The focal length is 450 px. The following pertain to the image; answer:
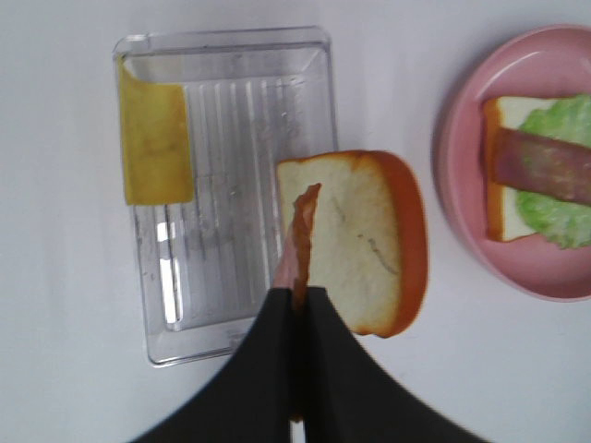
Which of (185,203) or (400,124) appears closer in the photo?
(185,203)

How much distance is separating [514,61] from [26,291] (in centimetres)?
39.3

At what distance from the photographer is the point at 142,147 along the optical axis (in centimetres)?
28.4

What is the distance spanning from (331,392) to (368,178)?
166 mm

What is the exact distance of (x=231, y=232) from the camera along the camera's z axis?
13.04 inches

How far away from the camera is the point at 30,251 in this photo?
305 mm

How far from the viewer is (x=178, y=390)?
12.79 inches

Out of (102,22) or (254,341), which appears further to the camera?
(102,22)

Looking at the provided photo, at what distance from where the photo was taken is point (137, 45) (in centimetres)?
29.2

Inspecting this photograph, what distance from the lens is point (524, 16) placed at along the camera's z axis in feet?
1.224

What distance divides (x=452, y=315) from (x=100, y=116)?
0.304 metres

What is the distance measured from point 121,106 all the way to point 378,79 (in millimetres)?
191

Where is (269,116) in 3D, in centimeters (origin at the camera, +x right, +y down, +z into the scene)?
(-1.8, -6.2, 33.5)

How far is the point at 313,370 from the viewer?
0.086m

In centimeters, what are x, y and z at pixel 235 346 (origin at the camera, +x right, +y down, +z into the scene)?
(-4.2, 10.6, 33.3)

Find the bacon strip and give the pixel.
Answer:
(300, 242)

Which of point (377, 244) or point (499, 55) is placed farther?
point (499, 55)

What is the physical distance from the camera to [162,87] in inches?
12.33
